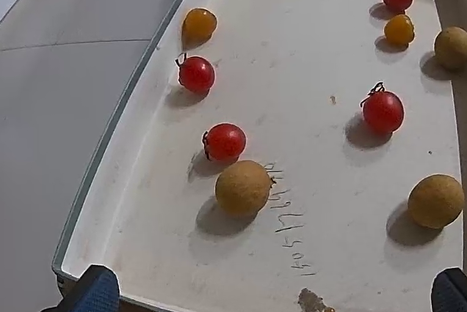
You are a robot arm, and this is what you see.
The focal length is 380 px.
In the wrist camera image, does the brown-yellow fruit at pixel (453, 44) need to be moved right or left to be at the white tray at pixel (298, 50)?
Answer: left
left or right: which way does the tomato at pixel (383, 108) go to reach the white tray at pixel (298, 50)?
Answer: left
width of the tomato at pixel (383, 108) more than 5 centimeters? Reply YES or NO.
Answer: NO
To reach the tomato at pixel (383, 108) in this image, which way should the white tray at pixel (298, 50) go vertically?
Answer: down
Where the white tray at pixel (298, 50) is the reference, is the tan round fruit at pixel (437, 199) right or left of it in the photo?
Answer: right
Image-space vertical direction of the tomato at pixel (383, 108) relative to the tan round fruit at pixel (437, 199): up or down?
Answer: up
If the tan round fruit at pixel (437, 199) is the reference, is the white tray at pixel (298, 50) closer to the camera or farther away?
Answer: farther
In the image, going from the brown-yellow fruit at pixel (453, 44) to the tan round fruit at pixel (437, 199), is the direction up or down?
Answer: down
